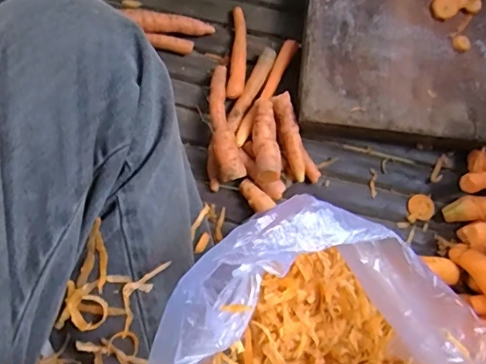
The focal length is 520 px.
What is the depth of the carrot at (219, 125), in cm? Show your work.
Endpoints: (214, 69), (236, 179)
Physical size ≈ 9.3 cm
Size in the image = √((236 - 214)² + (179 - 69)²) = 112 px
Depth = focal length × physical size / size in the image = 520 × 9.3 / 112 = 43.2 cm
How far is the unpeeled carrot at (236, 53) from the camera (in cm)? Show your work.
Endpoints: (240, 7), (233, 99)
Physical size ≈ 8.1 cm
Size in the image = √((240 - 233)² + (99 - 7)²) = 92 px
Depth = focal length × physical size / size in the image = 520 × 8.1 / 92 = 45.8 cm
